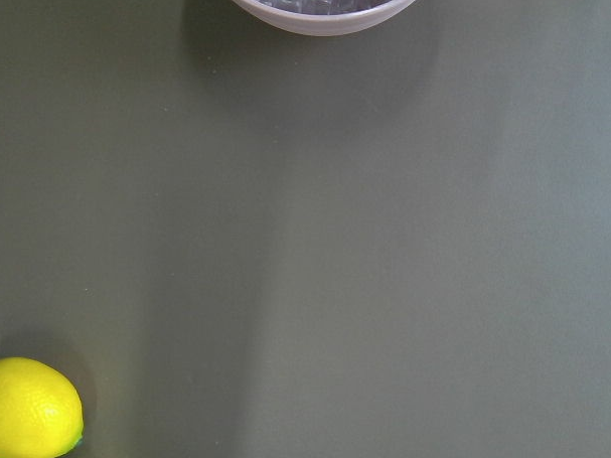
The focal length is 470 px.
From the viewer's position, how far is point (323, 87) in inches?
14.45

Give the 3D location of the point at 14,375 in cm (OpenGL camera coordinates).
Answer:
(-20.9, -10.6, -33.7)

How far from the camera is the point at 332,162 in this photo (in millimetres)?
367

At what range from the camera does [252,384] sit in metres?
0.369

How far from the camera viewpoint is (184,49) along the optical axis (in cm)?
37.2

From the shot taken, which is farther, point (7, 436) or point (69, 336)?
point (69, 336)

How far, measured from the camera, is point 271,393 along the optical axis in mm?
369

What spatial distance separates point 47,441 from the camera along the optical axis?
337 millimetres

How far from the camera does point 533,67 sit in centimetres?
36.1

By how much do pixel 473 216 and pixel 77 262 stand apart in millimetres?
316

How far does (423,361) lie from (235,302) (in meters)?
0.156

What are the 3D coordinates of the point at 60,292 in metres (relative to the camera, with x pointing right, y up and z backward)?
(-0.196, -0.051, -0.375)

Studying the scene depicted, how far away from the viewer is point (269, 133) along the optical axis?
14.52 inches

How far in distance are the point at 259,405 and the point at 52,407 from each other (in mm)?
150

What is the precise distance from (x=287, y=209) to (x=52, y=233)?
0.620 ft

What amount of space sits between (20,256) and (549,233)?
41.9cm

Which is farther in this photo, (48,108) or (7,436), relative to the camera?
(48,108)

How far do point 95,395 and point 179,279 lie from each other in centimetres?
11.5

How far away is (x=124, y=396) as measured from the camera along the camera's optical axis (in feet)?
1.224

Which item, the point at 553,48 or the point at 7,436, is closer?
the point at 7,436

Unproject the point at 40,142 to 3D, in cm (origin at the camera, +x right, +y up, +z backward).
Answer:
(-21.2, 6.9, -37.6)
